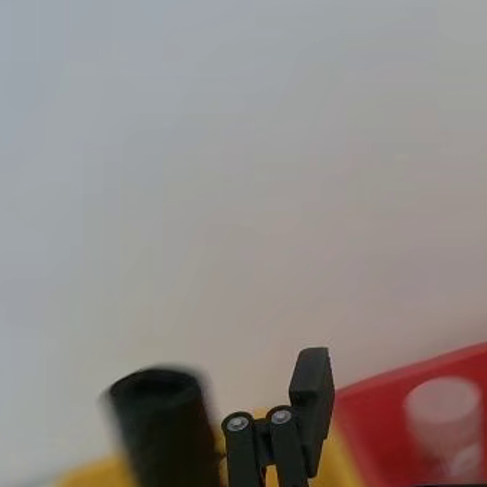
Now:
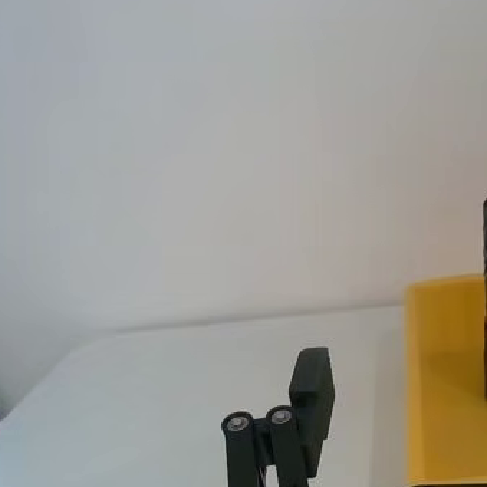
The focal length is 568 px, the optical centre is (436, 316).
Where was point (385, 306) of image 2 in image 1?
[52, 473]
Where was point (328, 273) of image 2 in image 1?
out of view
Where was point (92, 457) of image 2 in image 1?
out of view
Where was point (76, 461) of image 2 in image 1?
out of view
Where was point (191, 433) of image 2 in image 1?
out of view
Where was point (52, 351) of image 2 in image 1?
out of view
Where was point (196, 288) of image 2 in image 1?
out of view
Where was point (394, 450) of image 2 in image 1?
out of view
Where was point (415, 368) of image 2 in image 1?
out of view
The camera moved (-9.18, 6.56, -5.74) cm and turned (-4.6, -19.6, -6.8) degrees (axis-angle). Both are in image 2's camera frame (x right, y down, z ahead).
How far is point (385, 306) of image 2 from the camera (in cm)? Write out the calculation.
In image 1: (52, 473)
Lens distortion: too large to triangulate
Depth ≈ 57.2 cm
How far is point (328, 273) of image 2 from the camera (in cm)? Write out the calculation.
In image 1: out of view, so can't triangulate
Depth ≈ 54.9 cm
